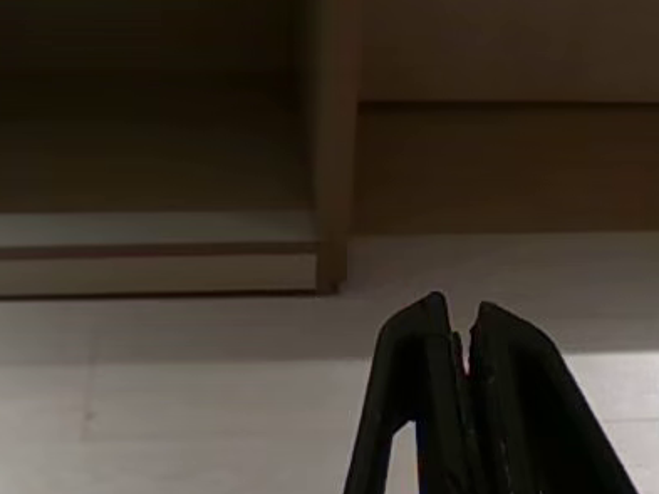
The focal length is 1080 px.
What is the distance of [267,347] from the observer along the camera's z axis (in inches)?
48.23

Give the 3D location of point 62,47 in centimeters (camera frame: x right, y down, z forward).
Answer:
(-38.1, -28.0, 161.7)

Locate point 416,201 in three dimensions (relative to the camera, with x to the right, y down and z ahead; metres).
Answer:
(0.121, -0.058, 1.510)

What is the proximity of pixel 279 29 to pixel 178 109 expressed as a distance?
0.689 ft

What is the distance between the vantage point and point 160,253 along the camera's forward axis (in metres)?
1.271

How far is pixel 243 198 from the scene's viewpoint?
53.14 inches

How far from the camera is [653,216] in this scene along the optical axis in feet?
4.932

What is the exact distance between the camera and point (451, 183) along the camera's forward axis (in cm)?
155.1

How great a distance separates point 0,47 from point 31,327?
1.747ft

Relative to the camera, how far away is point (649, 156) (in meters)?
1.648

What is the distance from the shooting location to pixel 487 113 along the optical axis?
1.744 metres

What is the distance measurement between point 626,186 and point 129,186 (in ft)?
2.317

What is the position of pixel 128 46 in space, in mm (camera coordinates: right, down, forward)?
(-289, -284, 1622)

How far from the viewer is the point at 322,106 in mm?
1215

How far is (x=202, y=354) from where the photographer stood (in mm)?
1214
